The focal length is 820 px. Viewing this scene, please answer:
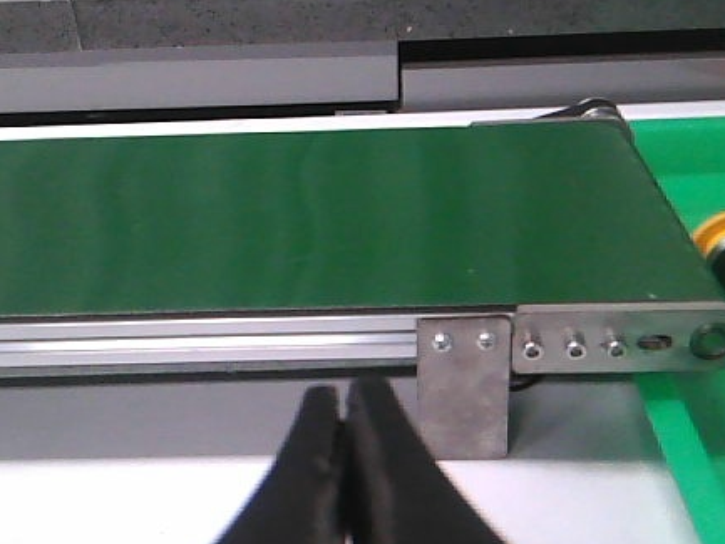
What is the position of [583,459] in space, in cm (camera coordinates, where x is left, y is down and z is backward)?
(-8.5, 7.2, -32.7)

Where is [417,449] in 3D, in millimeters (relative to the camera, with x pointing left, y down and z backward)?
(-6, 20, -94)

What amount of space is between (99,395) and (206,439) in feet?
0.193

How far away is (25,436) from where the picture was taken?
1.140 ft

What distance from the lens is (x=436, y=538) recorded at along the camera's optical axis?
0.252 ft

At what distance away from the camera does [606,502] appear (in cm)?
31.0

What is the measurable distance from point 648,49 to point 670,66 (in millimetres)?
19

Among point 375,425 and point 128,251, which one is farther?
point 128,251

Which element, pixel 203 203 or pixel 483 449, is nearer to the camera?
pixel 483 449

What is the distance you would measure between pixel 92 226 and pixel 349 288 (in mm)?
121

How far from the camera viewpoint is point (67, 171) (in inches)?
15.36

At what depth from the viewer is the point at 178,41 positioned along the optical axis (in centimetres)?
55.8

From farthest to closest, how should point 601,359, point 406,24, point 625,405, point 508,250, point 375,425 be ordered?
point 406,24
point 625,405
point 508,250
point 601,359
point 375,425

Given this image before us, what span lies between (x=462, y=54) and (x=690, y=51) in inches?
6.25

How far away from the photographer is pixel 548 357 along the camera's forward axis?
0.296 meters

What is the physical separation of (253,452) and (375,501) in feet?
0.857

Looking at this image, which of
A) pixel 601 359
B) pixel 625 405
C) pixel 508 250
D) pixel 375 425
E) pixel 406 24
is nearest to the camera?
pixel 375 425

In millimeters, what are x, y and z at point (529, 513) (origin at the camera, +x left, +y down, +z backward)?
(-60, 87, -307)

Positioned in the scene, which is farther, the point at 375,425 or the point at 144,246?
the point at 144,246

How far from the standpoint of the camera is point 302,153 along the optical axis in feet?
1.303

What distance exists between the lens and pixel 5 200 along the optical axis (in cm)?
36.9

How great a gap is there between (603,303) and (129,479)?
0.627ft

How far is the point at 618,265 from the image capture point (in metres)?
0.309
